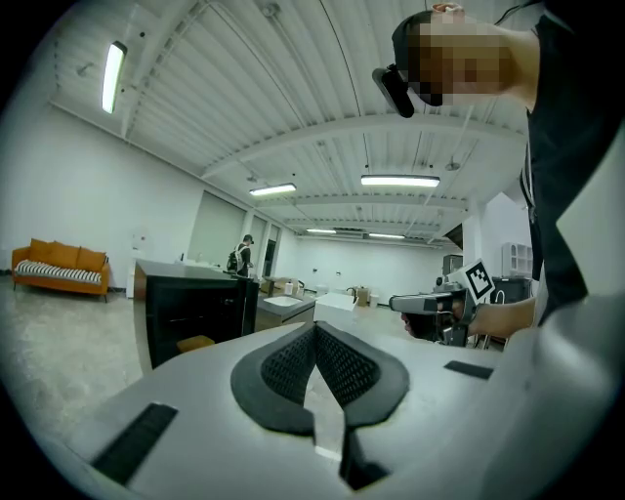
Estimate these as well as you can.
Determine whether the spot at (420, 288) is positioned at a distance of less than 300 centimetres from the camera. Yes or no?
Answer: no
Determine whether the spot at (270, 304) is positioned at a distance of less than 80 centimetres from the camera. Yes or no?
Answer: no
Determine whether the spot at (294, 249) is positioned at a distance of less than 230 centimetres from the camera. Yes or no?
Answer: no
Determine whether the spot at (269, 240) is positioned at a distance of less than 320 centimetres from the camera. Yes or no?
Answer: no
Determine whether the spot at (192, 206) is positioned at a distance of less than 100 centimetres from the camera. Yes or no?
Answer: no
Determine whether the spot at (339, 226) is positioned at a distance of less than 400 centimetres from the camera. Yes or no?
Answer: no
